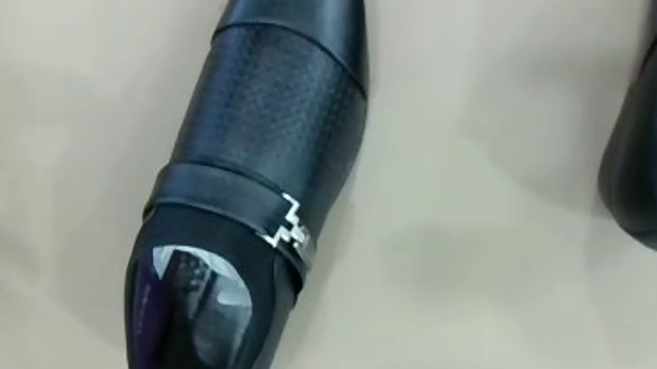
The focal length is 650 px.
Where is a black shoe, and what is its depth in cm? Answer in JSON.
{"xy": [264, 155], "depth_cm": 29.0}
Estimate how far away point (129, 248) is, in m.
0.376
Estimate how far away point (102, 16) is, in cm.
34.4
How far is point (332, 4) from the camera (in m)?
0.303
